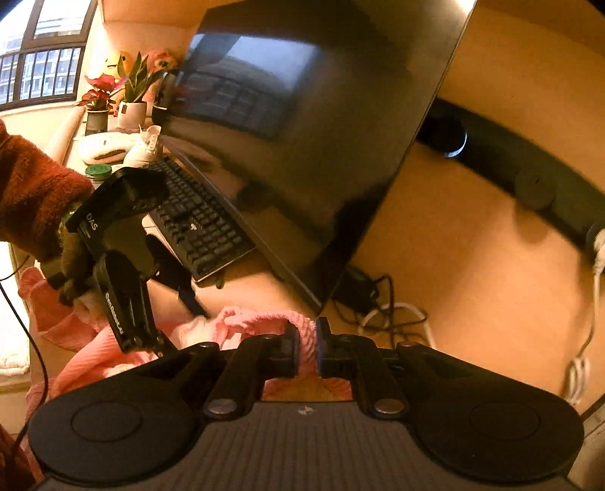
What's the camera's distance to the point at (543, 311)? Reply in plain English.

The distance from the camera to the point at (543, 311) comes out to 30.4 cm.

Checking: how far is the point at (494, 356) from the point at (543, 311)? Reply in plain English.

The distance of the point at (494, 356) from the point at (543, 311) is about 11.3 cm.

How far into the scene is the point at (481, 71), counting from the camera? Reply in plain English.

The z-distance from the camera to the point at (481, 71) is 31.8 cm.

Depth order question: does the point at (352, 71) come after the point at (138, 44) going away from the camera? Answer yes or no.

no

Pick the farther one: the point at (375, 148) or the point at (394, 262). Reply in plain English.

Looking at the point at (375, 148) and the point at (394, 262), the one further back is the point at (394, 262).

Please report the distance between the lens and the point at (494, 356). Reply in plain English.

The distance from the camera to the point at (494, 356) comes out to 36.1 cm.

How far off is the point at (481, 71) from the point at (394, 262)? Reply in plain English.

Measured in 3D, the distance from the point at (394, 262) to the point at (481, 71) is 37.4 cm.

